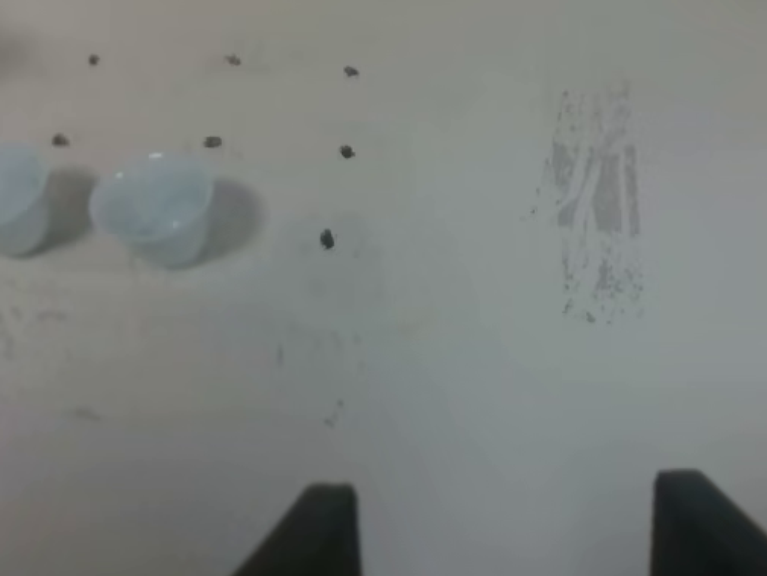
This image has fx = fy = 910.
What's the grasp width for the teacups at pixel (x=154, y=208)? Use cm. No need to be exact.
About 5 centimetres.

